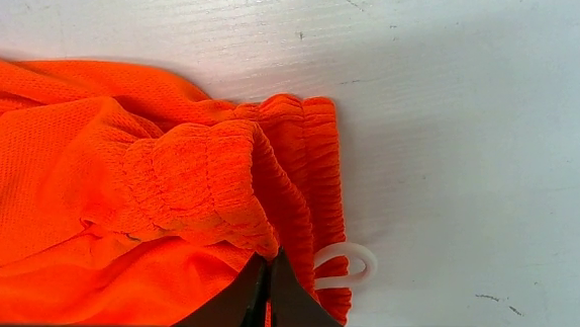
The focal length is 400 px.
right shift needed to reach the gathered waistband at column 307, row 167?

yep

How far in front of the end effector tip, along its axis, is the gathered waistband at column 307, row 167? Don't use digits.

five centimetres

